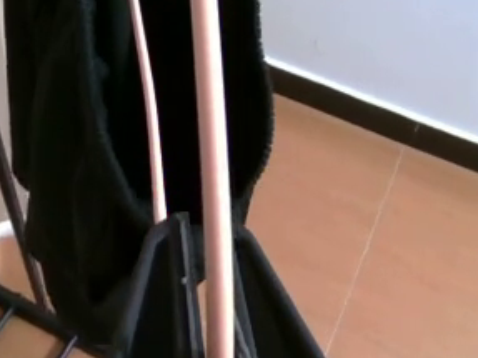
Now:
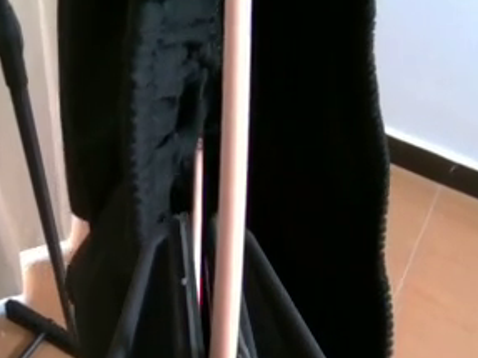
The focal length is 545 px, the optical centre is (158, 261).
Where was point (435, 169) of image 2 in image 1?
[400, 130]
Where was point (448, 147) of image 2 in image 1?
[411, 107]
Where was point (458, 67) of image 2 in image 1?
[419, 25]
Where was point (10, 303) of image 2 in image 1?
out of view
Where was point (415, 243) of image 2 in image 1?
[380, 204]
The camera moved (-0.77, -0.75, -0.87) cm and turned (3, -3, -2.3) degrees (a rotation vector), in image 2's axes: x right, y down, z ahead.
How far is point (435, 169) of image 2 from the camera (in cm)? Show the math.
In image 1: (400, 130)
Lens distortion: small
Corrected for the turn = (400, 130) rotated by (-3, 3, 2.3) degrees = (437, 167)
Disparity in x = 437 − 435 = 2 px, too small to triangulate
Estimated depth ≈ 157.2 cm
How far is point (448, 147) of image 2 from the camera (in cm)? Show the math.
In image 1: (411, 107)
Lens distortion: small
Corrected for the turn = (411, 107) rotated by (-3, 3, 2.3) degrees = (449, 145)
Disparity in y = 145 − 147 = -2 px, too small to triangulate
Estimated depth ≈ 152.6 cm
